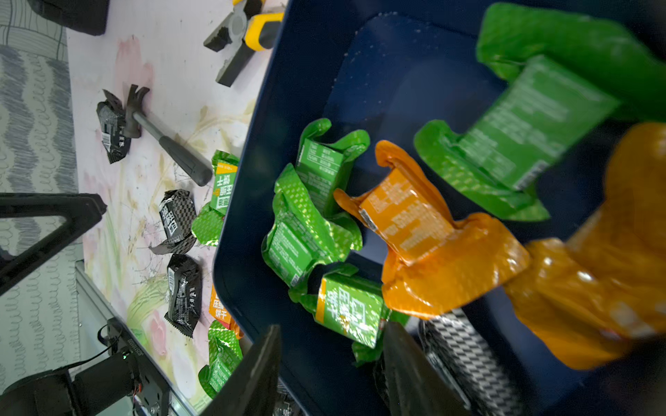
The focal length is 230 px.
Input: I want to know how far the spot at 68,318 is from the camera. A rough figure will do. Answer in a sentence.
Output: Relative to the camera, the spot at 68,318 sits at a depth of 544 millimetres.
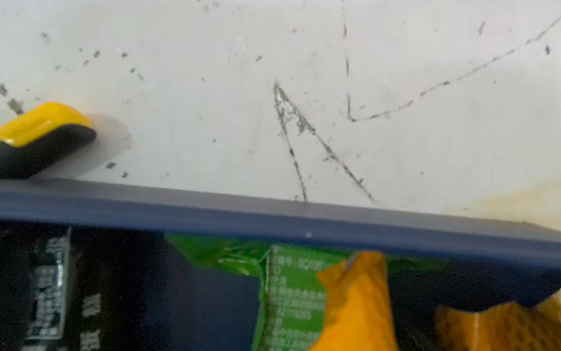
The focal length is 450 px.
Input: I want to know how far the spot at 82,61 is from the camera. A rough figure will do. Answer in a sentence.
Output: Relative to the camera, the spot at 82,61 sits at a depth of 147 millimetres.
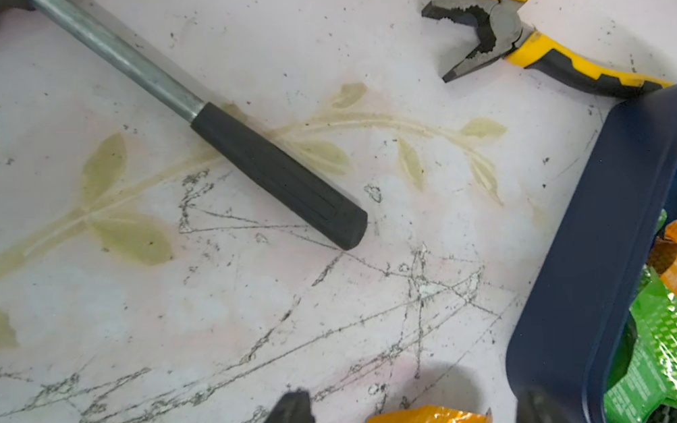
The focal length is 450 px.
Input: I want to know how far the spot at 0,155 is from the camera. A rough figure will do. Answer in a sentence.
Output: Relative to the camera, the spot at 0,155 sits at a depth of 180 millimetres.
